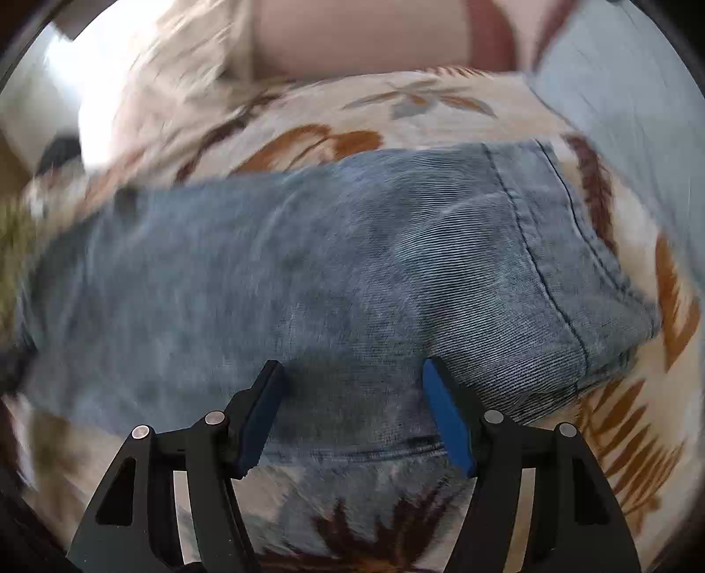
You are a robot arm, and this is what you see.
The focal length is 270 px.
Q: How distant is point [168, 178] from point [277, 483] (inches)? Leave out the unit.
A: 11.7
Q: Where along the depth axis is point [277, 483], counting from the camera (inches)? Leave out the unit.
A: 3.9
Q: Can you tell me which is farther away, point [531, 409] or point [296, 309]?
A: point [296, 309]
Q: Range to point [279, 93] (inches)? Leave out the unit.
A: 11.6
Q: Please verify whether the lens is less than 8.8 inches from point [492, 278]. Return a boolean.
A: True
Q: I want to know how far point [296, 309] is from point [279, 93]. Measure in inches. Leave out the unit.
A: 13.4
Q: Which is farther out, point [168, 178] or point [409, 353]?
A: point [168, 178]
